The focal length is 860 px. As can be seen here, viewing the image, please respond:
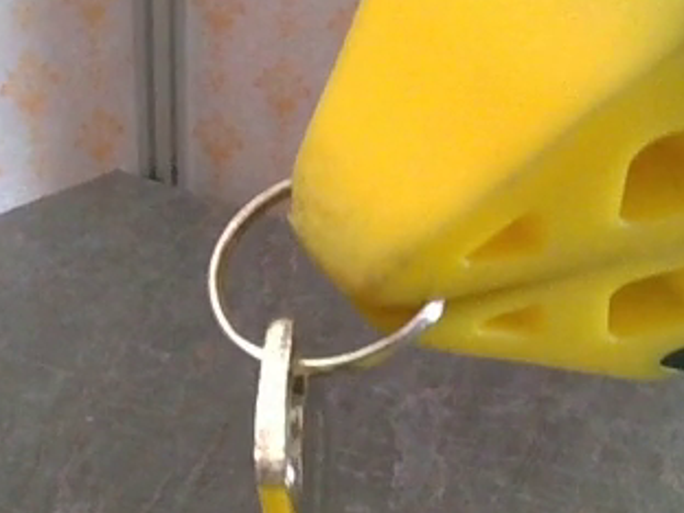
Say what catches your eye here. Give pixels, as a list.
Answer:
- metal key ring (242,264)

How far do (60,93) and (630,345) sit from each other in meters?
0.72

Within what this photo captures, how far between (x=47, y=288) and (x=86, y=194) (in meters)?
0.17

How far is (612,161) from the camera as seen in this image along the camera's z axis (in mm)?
61

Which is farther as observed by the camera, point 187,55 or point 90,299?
point 187,55

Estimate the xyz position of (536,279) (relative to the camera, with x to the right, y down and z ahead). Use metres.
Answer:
(0.016, 0.002, 0.071)

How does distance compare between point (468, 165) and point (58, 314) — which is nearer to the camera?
point (468, 165)

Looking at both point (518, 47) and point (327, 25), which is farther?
point (327, 25)

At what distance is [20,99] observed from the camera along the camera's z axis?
2.308 ft

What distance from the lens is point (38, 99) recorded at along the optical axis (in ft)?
2.36

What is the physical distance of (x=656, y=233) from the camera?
69 millimetres

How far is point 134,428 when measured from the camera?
0.47 m

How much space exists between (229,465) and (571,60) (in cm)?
41.7

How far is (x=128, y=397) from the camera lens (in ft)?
1.63

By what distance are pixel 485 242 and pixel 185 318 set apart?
0.53 metres

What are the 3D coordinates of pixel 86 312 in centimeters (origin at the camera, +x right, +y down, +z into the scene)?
(-17.0, 3.8, 57.8)

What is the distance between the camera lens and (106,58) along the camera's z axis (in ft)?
2.53

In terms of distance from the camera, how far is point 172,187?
0.79 metres
